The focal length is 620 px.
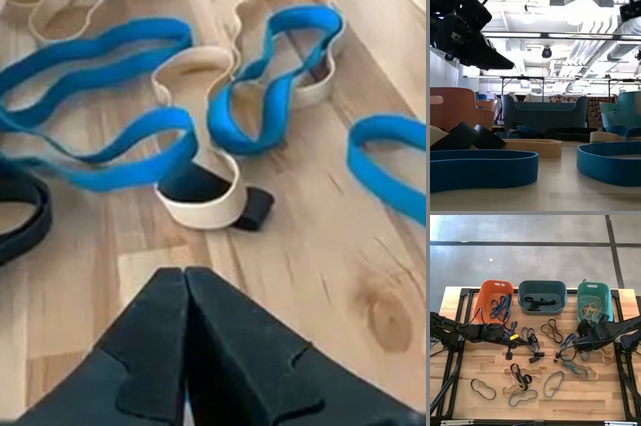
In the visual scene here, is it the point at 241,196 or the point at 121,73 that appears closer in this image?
the point at 241,196

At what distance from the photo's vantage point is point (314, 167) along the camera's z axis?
336 mm

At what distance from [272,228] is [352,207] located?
4.2 cm

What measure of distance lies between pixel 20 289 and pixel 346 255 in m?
0.15

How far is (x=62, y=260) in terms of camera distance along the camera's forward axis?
0.971ft

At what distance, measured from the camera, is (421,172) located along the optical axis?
0.33m

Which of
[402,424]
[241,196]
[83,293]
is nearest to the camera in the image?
[402,424]

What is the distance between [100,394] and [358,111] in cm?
32.9

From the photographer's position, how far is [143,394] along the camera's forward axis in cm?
6.3

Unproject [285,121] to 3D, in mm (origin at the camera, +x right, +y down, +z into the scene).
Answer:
(39, -51, 348)

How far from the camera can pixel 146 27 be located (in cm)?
42.9

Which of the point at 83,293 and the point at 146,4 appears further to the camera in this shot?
the point at 146,4

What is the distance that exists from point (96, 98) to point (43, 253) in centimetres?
12.9

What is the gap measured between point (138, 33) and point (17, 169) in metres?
0.16

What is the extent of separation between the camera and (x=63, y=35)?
1.434 feet

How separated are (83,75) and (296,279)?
0.658 ft

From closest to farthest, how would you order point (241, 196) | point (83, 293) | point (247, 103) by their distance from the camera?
point (83, 293)
point (241, 196)
point (247, 103)

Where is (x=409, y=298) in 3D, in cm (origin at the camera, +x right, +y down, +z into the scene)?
(8.2, 3.6, 27.8)

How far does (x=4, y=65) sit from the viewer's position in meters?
0.42

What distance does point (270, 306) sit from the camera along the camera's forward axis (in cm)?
27.5

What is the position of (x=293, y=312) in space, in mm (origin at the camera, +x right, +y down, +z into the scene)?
(33, 42, 274)

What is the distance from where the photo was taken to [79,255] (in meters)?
0.30
